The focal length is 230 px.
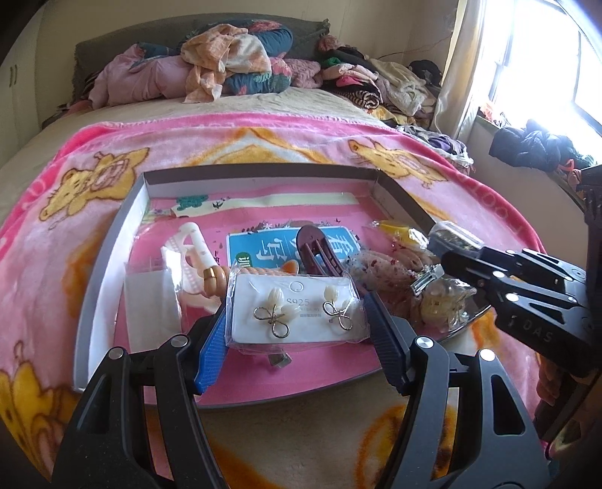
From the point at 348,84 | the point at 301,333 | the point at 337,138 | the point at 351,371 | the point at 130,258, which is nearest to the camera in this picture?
the point at 301,333

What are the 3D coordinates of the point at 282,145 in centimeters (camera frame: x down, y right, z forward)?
(-17.1, -3.3, 39.8)

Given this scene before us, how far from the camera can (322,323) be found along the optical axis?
103 mm

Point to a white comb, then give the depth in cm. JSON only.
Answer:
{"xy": [192, 248], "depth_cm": 15.5}

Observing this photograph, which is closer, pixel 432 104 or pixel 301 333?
pixel 301 333

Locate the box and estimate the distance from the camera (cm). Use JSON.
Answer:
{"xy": [453, 237], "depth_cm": 15.0}

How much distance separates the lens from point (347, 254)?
212mm

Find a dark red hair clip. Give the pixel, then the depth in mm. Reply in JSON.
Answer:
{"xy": [320, 252], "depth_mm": 191}

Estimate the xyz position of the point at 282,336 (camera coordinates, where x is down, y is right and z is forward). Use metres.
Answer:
(0.042, -0.008, 0.095)

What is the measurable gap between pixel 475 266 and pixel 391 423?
0.390 ft

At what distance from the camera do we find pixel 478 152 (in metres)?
1.28

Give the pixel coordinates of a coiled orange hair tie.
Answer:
[263,269]

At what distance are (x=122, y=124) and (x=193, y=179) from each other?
1.479 feet

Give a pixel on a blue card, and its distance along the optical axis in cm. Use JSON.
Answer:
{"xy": [263, 248], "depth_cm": 20.1}

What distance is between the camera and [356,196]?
29.8 cm

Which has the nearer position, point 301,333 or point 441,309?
point 301,333

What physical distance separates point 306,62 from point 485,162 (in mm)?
1483

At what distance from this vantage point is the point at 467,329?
0.538 feet

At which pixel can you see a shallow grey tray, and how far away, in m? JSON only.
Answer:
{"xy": [124, 211], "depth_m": 0.166}

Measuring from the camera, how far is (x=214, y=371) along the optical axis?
0.07 meters

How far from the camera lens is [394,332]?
8.1cm

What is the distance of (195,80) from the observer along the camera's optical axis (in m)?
0.72

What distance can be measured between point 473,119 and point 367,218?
1.84 metres
